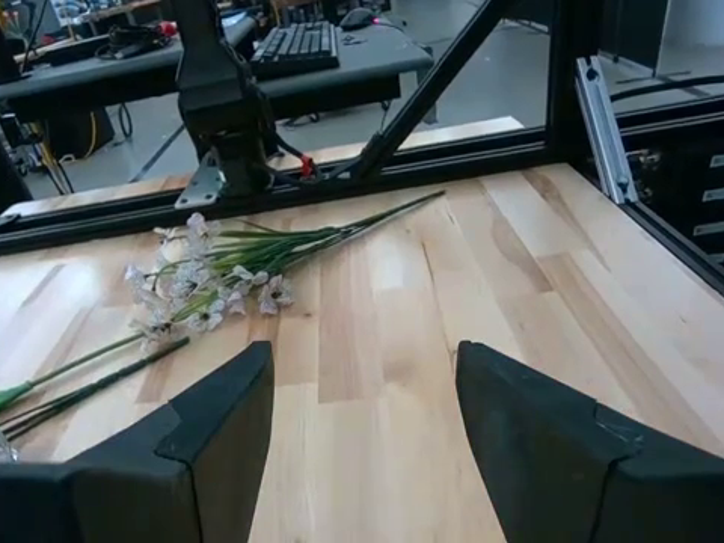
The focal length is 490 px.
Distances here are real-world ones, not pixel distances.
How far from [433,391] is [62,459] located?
240mm

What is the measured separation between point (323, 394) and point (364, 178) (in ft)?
0.979

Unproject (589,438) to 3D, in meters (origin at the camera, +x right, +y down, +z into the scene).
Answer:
(0.030, 0.022, 0.066)

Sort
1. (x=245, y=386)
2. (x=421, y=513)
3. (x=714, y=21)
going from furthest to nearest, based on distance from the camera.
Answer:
(x=714, y=21) > (x=421, y=513) > (x=245, y=386)

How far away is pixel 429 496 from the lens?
24.9cm

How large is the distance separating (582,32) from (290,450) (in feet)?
1.523

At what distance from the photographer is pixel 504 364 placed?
94 mm

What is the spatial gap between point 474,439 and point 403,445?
190mm

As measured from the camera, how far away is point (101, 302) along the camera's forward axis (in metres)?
0.445

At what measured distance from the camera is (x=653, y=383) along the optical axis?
11.48 inches

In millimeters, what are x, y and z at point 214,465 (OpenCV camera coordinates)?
(-20, 26, 64)

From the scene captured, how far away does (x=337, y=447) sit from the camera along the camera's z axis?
280mm

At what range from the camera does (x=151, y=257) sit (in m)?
0.509

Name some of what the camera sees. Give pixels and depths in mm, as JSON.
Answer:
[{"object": "white flowers", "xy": [198, 279], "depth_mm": 406}]

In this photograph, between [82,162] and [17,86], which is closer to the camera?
[17,86]

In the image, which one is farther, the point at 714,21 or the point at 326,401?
the point at 714,21

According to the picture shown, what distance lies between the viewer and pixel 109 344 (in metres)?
0.389

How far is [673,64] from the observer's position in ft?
11.238
